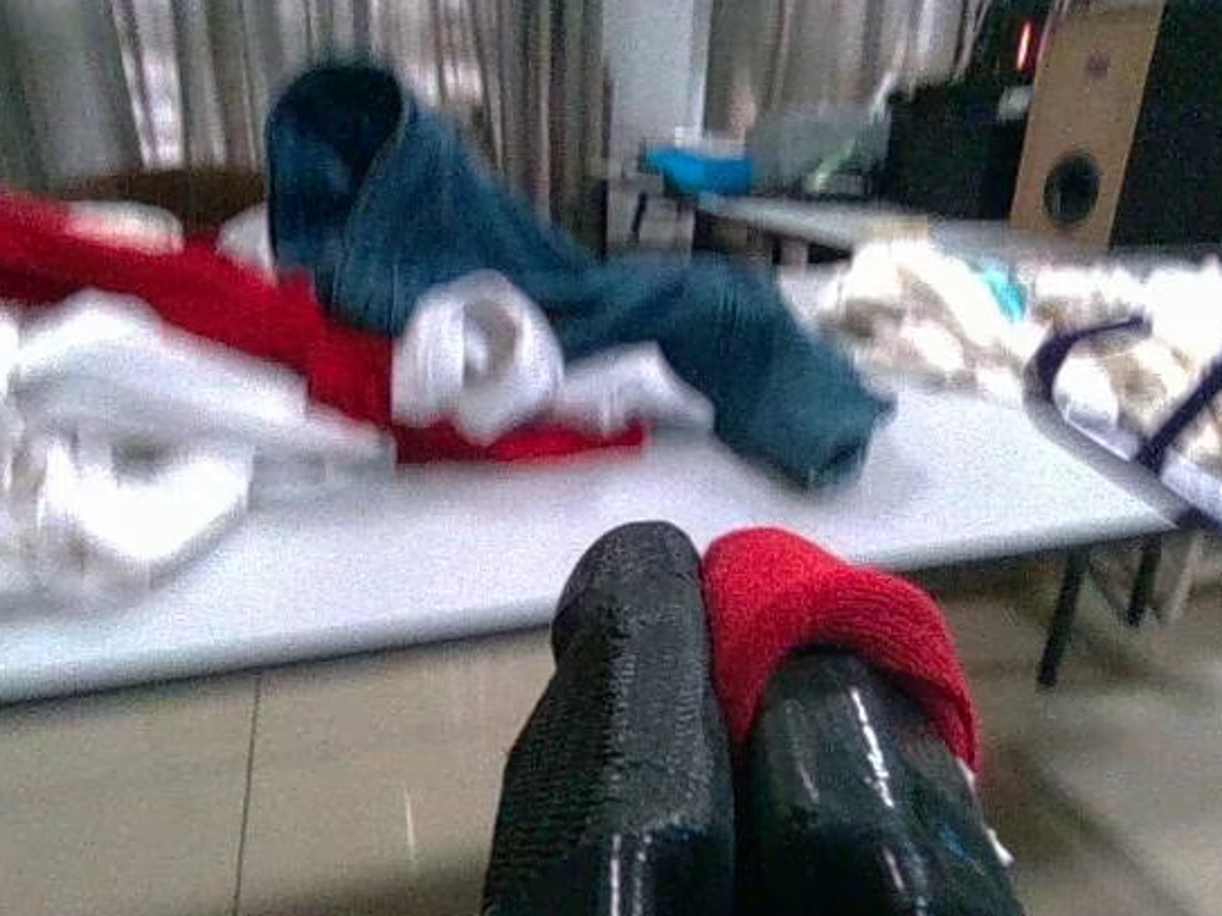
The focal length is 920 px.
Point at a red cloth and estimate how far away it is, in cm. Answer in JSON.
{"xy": [784, 595], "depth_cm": 6.9}
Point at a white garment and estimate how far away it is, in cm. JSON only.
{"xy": [93, 444], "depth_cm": 42.0}
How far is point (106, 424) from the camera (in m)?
0.42
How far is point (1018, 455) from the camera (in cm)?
54.7
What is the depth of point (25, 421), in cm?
40.3
